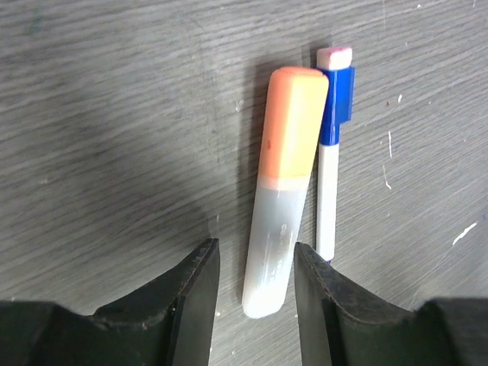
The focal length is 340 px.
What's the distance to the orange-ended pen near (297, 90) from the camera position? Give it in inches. approx. 4.7 in
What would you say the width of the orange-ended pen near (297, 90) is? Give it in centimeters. approx. 2.1 cm
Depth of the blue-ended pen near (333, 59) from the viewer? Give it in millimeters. approx. 129 mm
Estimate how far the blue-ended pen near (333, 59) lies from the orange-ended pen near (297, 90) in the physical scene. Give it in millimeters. approx. 23 mm
